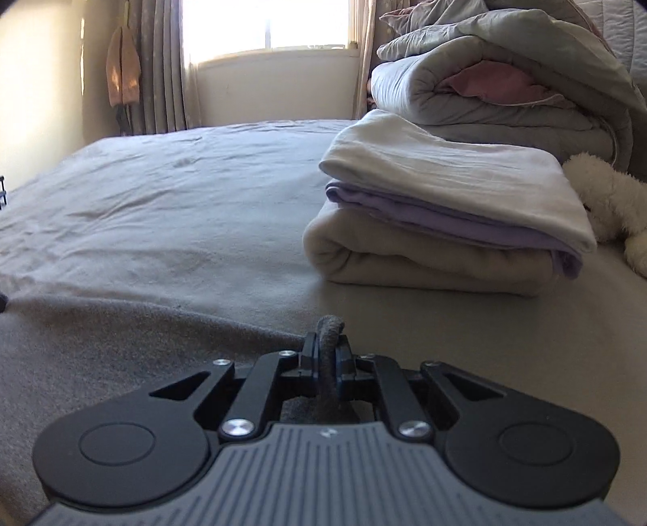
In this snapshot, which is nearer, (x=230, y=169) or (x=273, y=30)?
(x=230, y=169)

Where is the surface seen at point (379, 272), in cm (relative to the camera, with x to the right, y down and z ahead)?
(3.6, 0.2, 20.9)

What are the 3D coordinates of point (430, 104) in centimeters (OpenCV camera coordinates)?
(15.9, -25.0, 39.2)

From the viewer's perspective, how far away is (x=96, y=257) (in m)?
0.256

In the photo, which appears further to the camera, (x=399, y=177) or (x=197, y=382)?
(x=399, y=177)

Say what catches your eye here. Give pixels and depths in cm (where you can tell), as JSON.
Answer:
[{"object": "rolled duvets", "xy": [505, 89], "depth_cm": 33.8}, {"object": "white plush toy", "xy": [606, 202]}]

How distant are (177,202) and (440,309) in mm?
358

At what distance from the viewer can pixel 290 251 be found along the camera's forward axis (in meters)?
0.259

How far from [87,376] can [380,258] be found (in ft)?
0.687

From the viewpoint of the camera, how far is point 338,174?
6.70 inches

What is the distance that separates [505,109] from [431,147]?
0.963 feet

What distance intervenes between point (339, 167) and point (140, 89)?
2.664 metres

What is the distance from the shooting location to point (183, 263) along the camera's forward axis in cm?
24.4

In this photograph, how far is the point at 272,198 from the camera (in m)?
0.369

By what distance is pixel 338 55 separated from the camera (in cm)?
187.1

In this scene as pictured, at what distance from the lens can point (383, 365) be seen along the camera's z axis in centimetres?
8.9

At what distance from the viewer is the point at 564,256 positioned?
0.488 ft

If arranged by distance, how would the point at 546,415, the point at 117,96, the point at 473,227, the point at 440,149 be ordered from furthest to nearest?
the point at 117,96 > the point at 440,149 > the point at 473,227 > the point at 546,415
